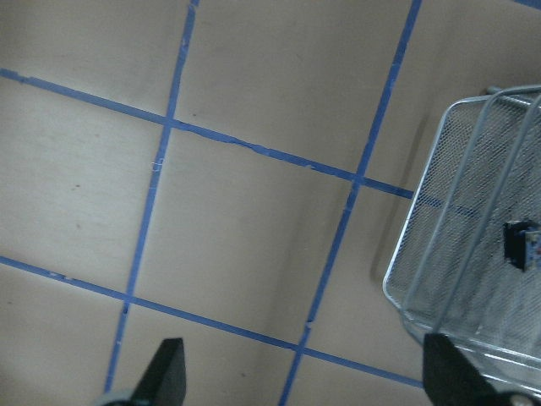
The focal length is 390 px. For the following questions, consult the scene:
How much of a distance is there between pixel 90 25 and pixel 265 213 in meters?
0.303

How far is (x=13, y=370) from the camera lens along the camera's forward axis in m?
0.555

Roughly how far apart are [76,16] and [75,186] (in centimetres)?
20.3

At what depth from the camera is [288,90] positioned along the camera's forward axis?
18.05 inches

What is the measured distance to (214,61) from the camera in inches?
17.97

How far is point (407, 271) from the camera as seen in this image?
1.609 ft

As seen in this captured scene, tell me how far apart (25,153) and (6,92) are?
0.250ft

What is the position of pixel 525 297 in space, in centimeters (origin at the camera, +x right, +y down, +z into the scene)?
(30.7, 11.9, 47.7)

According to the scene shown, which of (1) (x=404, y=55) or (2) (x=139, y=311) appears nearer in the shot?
(1) (x=404, y=55)

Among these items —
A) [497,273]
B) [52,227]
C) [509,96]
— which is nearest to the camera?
[509,96]

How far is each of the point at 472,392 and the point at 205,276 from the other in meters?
0.430

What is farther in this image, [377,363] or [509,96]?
[377,363]

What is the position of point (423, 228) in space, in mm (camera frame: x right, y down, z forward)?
(182, 35, 477)

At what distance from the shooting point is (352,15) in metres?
0.438

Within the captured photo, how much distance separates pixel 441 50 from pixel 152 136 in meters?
0.352

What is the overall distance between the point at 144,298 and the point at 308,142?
0.976 feet

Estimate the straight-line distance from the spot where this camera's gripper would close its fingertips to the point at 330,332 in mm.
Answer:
381

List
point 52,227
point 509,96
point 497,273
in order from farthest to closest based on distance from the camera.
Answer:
point 52,227
point 497,273
point 509,96

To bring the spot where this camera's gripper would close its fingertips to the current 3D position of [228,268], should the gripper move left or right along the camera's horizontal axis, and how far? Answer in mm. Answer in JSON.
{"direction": "left", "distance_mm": 71}

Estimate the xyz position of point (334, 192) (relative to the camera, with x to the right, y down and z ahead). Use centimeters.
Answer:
(7.2, -1.0, 48.0)

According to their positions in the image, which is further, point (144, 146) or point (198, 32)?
point (144, 146)

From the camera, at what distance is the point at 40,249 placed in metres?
0.516

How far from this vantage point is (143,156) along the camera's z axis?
0.484 metres

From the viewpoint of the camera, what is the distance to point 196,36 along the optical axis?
1.483 feet

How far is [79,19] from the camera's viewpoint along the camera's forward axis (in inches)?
17.90

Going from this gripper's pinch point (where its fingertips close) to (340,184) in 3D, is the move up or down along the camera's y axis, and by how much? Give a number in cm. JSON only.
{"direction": "up", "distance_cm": 7.9}

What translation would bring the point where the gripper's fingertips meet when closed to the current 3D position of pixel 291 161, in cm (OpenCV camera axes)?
(0.8, -10.7, 31.6)
